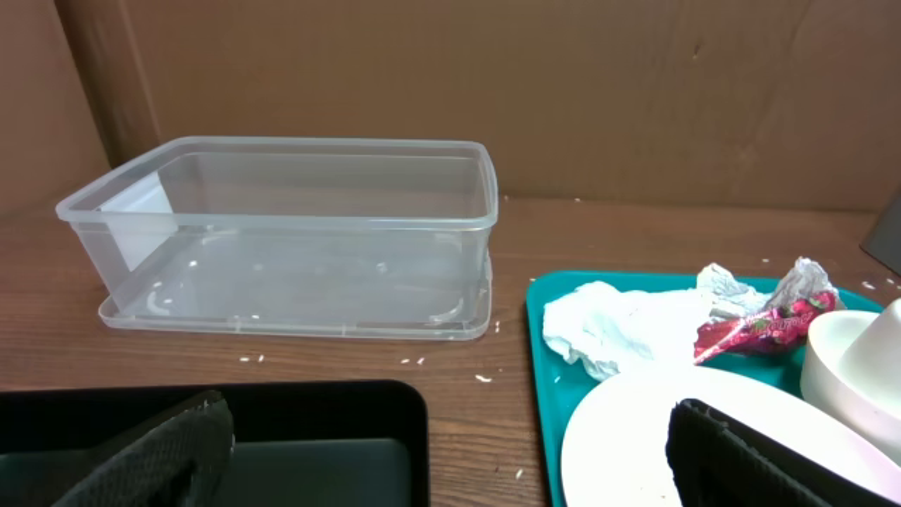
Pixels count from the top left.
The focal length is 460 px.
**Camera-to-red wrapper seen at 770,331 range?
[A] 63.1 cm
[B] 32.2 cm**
B

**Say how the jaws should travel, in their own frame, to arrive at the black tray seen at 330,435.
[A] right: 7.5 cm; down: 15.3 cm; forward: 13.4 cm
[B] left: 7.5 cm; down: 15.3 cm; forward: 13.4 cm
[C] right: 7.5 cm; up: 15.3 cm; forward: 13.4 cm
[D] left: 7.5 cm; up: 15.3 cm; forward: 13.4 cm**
B

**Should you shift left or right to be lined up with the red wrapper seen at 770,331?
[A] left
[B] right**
B

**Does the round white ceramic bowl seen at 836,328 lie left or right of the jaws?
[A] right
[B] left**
A

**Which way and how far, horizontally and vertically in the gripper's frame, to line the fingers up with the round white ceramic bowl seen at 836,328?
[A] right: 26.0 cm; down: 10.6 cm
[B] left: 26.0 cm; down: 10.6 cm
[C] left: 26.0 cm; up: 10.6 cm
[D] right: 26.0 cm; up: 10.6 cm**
A

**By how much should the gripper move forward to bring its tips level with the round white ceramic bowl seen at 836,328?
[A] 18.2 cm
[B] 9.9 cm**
A

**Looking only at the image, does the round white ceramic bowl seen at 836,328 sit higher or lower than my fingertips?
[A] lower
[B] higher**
B

